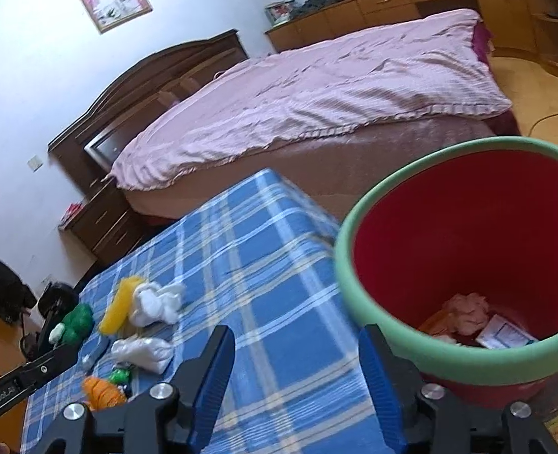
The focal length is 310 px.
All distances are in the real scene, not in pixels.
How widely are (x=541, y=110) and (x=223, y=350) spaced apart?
1906 mm

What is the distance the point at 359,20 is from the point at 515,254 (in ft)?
9.905

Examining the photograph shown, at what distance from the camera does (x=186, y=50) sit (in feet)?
7.728

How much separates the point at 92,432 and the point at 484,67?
2.807ft

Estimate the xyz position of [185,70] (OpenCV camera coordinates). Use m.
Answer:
(-0.818, -1.361, 2.372)

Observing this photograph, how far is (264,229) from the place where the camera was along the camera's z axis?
0.377 metres

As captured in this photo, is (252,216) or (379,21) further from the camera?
(379,21)

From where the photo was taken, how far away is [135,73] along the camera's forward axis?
6.729 ft

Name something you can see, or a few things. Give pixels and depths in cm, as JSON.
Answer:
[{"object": "red bin", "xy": [487, 225], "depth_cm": 30.0}]

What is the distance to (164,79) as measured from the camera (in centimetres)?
224.6

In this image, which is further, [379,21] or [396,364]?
[379,21]

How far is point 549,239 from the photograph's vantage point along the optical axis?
235mm

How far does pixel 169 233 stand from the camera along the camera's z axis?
508 millimetres

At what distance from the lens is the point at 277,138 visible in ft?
2.936

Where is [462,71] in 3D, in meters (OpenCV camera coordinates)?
(0.420, -0.375, 0.573)

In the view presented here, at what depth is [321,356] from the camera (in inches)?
8.25

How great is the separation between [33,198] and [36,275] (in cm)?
51.5
